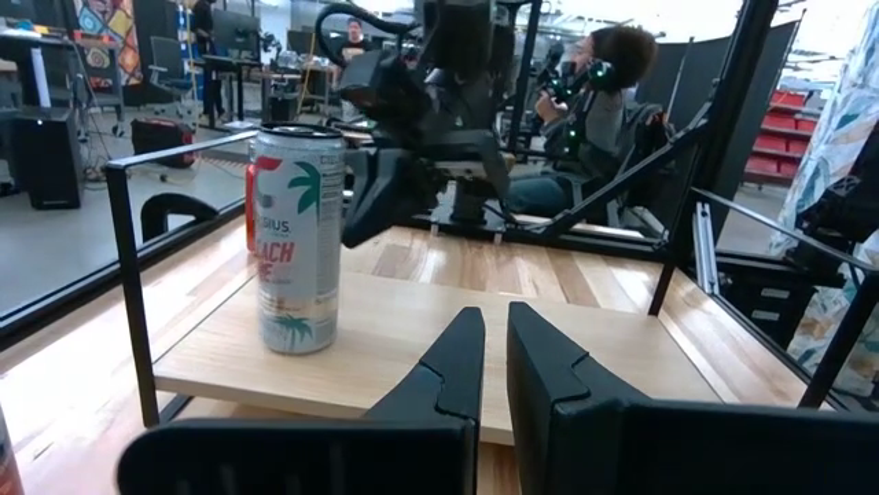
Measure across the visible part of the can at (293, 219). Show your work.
Actual size: about 16.0 cm
Edges: (287, 354), (298, 124)
Size in pixels = sqrt((298 - 287)^2 + (354 - 124)^2) = 230 px
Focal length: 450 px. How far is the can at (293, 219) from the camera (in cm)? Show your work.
Distance = focal length * actual size / size in pixels = 450 * 16.0 / 230 = 31.3 cm
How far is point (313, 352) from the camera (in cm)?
32.6
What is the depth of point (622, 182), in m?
0.73
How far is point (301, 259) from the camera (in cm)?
29.9
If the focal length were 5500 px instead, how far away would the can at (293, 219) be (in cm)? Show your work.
Distance = focal length * actual size / size in pixels = 5500 * 16.0 / 230 = 382.6 cm
